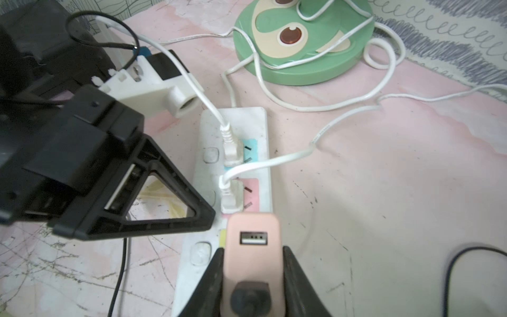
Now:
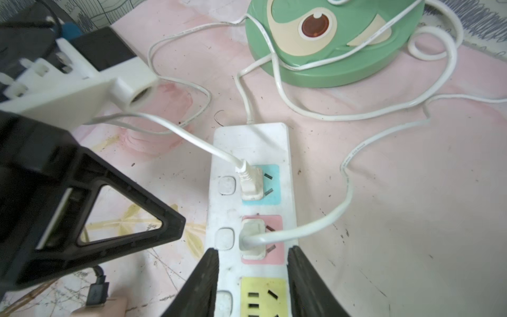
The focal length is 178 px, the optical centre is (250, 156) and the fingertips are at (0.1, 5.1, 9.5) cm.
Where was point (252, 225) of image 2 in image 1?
[232, 185]
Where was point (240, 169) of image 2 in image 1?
[224, 128]
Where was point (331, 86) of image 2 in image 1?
[304, 84]
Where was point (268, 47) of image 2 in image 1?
[251, 49]
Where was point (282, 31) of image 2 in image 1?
[263, 38]
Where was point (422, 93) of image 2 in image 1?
[373, 88]
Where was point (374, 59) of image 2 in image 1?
[336, 63]
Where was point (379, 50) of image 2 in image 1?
[340, 56]
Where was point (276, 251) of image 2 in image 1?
[253, 207]
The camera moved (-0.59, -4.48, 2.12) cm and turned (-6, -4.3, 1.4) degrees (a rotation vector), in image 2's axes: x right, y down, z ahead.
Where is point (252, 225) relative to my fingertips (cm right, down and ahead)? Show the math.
Same point in image 1: (232, 185)
Lens distortion: small
Without the rotation = (232, 185) rotated by (6, 4.3, -1.4) degrees = (246, 166)
Shift in y = 166 − 225 = -59 px
Pixels from centre = 166 − 156 = 10 px
Depth = (focal length × move down − pixels from centre × move ahead) / shift = (178 × (-4.48) − 10 × 2.12) / (-59) = (-797.44 − 21.2) / (-59) = -818.64 / (-59) = 13.9 cm
Right of the camera ≈ 0.1 cm
Down from the camera ≈ 5.1 cm
From the fingertips = (right, down, depth) − fingertips = (0.1, 5.1, 13.9) − (0.1, 5.1, 9.5) = (0.0, 0.0, 4.4) cm
Between the fingers? no
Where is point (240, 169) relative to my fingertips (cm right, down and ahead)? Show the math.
Same point in image 1: (224, 128)
Lens distortion: small
Without the rotation = (224, 128) rotated by (6, 4.3, -1.4) degrees = (236, 109)
Shift in y = 109 − 169 = -60 px
Pixels from centre = 109 − 156 = -47 px
Depth = (focal length × move down − pixels from centre × move ahead) / shift = (178 × (-4.48) − (-47) × 2.12) / (-60) = (-797.44 − (-99.64)) / (-60) = -697.8 / (-60) = 11.6 cm
Right of the camera = (x − centre x) × depth / focal length = (240 − 250) × 11.6 / 178 = -0.7 cm
Down from the camera = (y − centre y) × depth / focal length = (169 − 156) × 11.6 / 178 = 0.8 cm
From the fingertips = (right, down, depth) − fingertips = (-0.7, 0.8, 11.6) − (0.1, 5.1, 9.5) = (-0.8, -4.3, 2.1) cm
Between the fingers? no
